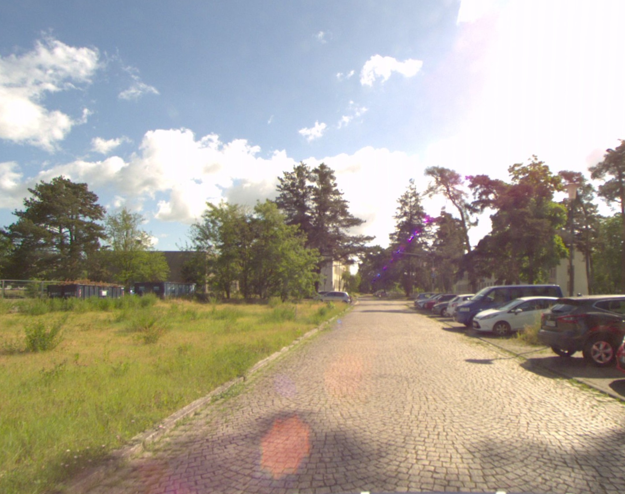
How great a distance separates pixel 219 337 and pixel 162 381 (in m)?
6.37

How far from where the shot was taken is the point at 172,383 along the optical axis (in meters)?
6.92

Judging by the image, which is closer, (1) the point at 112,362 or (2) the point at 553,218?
(1) the point at 112,362

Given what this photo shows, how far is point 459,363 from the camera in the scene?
937 cm

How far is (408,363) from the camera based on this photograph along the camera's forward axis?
367 inches

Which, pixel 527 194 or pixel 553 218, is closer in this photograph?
pixel 527 194

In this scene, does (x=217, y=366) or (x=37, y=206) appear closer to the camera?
(x=217, y=366)

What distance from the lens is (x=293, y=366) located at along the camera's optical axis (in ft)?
29.7

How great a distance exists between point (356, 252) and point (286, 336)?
46.8 meters

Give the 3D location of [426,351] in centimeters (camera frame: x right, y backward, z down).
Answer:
(343, -1138, 311)

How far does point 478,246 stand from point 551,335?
34.3 metres

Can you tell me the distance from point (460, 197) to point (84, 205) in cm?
6092

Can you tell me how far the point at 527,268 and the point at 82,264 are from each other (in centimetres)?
6565

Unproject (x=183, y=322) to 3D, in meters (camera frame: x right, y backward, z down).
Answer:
(-5.24, -17.51, 3.25)

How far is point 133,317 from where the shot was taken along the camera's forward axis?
17.8 meters

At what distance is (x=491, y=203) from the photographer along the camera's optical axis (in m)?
39.1

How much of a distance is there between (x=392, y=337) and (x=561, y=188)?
154ft

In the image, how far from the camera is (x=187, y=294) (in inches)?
1399

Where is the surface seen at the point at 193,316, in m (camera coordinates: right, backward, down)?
(-5.13, -18.58, 3.18)

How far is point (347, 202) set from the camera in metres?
65.0

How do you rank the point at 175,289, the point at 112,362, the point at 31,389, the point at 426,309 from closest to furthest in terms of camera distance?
the point at 31,389 → the point at 112,362 → the point at 426,309 → the point at 175,289

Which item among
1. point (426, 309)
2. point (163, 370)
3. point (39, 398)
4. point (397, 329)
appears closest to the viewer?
point (39, 398)

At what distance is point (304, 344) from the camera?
12.8 metres
